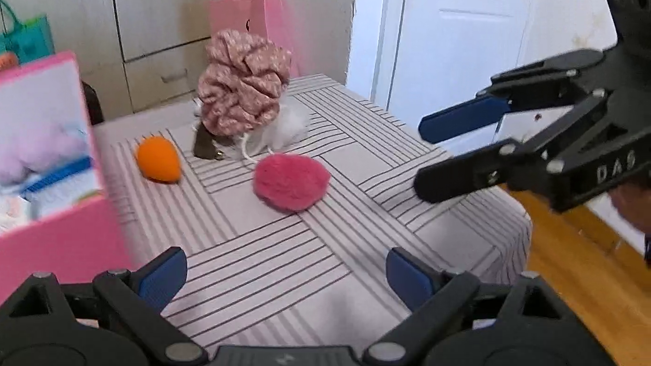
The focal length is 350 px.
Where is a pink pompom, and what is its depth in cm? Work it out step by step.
Position in the image: (291, 182)
Edge pixels: (254, 178), (327, 186)
Size in pixels = √((327 − 254)² + (186 − 178)²) = 73 px
True size ≈ 6.4 cm
Depth = focal length × true size ÷ size in pixels = 350 × 6.4 ÷ 73 = 30.7 cm
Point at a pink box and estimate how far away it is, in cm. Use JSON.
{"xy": [87, 237], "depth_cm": 14.7}
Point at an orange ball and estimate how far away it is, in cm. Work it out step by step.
Position in the image: (157, 157)
Edge pixels: (151, 136), (163, 182)
Size in pixels = √((163 − 151)² + (182 − 136)²) = 48 px
True size ≈ 4.5 cm
Depth = focal length × true size ÷ size in pixels = 350 × 4.5 ÷ 48 = 32.8 cm
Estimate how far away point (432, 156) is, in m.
0.377
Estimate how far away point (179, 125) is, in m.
0.411
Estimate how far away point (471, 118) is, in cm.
18.1
